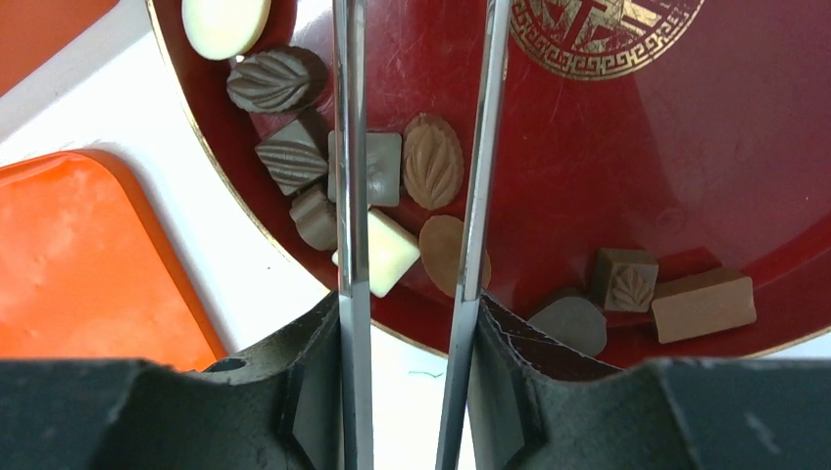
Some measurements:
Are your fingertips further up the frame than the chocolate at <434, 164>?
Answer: No.
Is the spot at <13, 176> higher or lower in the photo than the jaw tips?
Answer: Higher.
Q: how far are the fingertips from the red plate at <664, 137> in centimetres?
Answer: 11.0cm.
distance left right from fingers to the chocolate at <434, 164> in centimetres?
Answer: Right by 0.9cm.
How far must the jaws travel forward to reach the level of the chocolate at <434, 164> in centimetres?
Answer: 3.7cm.
